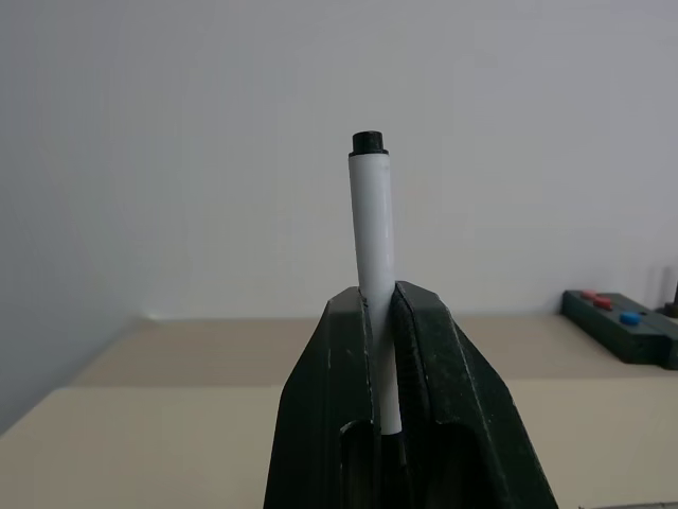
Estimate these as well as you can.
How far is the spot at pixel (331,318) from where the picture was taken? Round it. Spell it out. three inches
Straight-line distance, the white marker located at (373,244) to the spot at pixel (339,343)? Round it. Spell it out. one inch
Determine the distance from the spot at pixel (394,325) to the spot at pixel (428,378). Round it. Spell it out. one inch
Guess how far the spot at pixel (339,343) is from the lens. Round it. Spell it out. three inches
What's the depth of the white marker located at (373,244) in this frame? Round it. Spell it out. four inches
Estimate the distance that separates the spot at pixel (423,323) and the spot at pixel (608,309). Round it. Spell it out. twenty-four inches
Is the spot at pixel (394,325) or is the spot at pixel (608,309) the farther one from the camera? the spot at pixel (608,309)
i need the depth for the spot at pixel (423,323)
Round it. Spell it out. three inches
